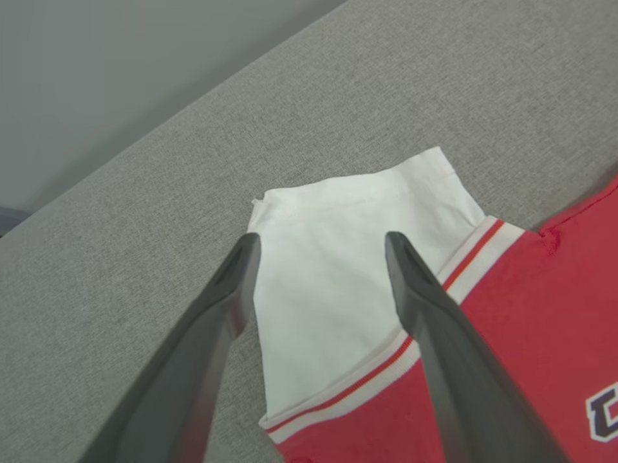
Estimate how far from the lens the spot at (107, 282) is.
Estimated at 8.0 in.
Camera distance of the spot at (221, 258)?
Looks like 7.6 in.
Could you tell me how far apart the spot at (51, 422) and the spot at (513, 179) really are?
Roughly 12.3 in in a straight line.
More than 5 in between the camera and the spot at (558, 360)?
yes
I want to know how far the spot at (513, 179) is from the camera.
I'd estimate 6.9 in.
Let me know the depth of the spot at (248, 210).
Around 7.7 in.
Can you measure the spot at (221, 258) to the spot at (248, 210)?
1.3 in
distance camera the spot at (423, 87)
About 7.8 in from the camera.
